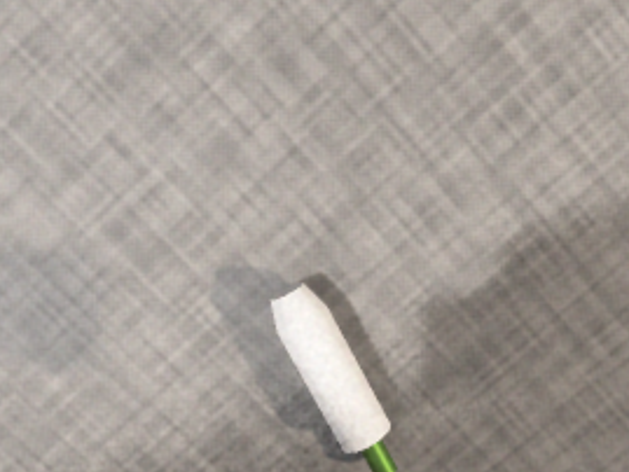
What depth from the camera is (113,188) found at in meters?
0.19

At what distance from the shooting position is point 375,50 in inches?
7.08

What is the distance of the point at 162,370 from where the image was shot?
0.20m

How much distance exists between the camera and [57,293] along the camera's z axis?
0.643 feet

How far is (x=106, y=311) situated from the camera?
0.20 meters

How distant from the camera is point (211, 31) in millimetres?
182

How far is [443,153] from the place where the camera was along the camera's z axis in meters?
0.18

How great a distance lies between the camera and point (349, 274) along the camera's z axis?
0.622ft

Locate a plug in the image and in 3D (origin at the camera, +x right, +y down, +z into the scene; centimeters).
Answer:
(333,377), at (0.4, 3.0, 18.2)
